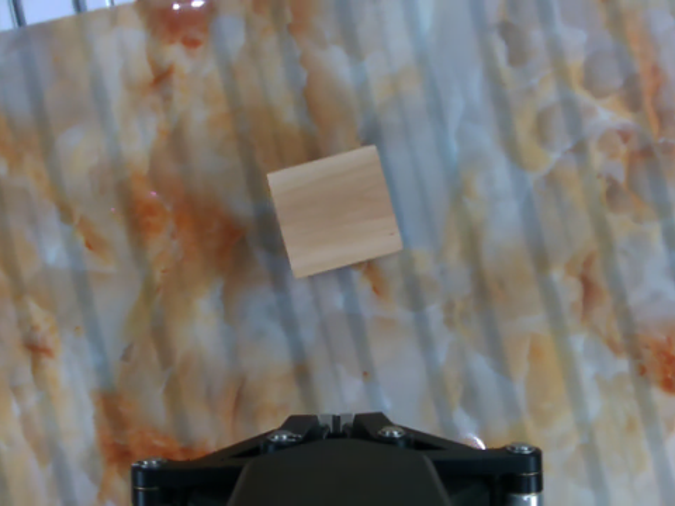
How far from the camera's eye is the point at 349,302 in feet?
1.297

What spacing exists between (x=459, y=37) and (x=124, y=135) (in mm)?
217

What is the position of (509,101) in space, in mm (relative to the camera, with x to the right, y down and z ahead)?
(107, -93, 394)

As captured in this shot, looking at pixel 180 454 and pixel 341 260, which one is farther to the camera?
pixel 180 454

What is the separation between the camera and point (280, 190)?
33.7 cm

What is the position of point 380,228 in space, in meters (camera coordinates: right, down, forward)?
(0.023, -0.013, 0.336)

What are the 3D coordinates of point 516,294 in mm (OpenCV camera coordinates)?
(111, 26, 392)

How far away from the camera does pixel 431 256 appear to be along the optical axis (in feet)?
1.293

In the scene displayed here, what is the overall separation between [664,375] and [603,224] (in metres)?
0.100

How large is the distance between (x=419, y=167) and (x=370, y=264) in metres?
0.068

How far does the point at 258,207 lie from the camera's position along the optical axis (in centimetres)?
39.8

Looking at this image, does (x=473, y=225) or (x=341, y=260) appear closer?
(x=341, y=260)

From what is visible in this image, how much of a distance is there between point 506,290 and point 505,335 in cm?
2.8

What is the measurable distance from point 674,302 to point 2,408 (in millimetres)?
422

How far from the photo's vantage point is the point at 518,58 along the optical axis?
39.5cm

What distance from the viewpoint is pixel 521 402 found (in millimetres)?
390

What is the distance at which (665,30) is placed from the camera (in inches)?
15.44

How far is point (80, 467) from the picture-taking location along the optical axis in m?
0.397

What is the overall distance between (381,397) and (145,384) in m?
0.148

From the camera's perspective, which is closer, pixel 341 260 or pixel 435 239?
pixel 341 260

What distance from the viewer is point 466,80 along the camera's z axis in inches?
15.57
